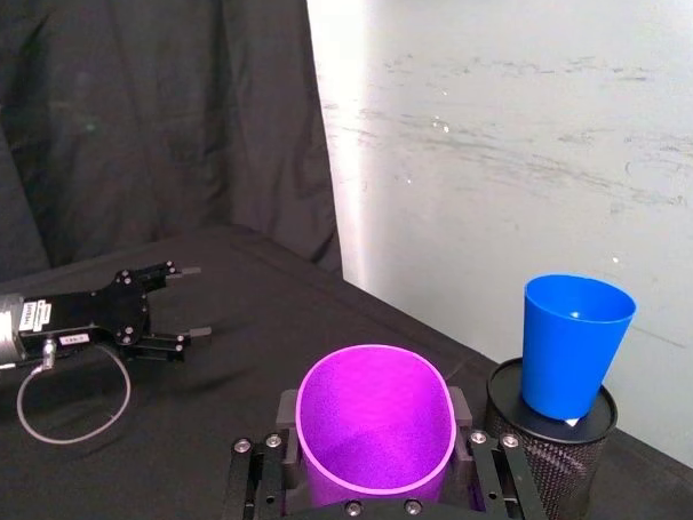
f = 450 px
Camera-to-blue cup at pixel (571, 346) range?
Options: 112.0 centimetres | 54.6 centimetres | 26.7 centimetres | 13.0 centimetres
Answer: 26.7 centimetres
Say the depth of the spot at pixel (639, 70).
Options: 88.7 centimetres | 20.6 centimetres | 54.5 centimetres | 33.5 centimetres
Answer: 54.5 centimetres
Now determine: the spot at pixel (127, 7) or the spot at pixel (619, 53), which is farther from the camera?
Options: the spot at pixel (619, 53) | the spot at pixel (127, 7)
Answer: the spot at pixel (127, 7)
